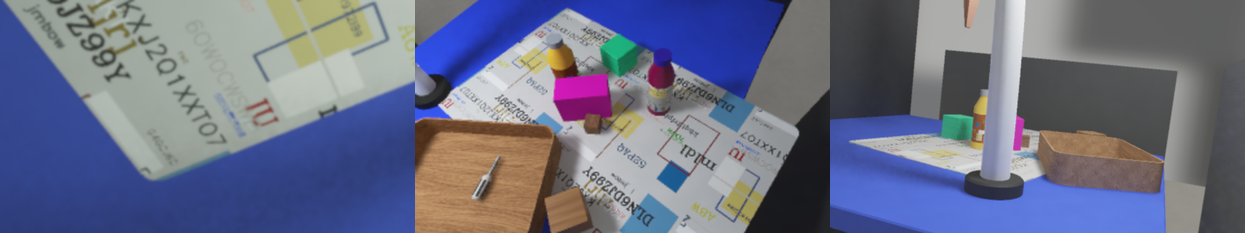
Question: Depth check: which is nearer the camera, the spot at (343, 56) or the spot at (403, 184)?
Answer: The spot at (343, 56)

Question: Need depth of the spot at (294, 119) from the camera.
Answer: 41.2 cm

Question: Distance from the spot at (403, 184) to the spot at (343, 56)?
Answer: 14.9 cm

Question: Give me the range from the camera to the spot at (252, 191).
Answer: 46.2 cm

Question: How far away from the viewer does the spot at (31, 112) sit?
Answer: 41.6 cm

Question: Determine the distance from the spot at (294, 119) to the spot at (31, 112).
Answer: 21.1 cm

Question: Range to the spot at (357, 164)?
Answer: 44.1 cm

